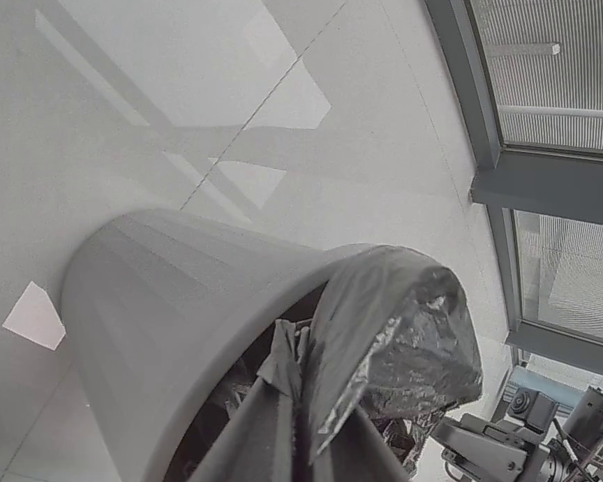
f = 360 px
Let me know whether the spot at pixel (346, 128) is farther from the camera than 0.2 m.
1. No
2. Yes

2. Yes

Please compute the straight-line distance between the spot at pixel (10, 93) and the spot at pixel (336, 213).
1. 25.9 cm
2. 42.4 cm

2. 42.4 cm

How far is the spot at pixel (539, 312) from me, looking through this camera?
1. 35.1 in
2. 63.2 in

2. 63.2 in

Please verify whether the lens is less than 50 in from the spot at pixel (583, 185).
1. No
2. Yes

2. Yes

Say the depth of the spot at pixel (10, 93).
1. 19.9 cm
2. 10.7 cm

1. 19.9 cm

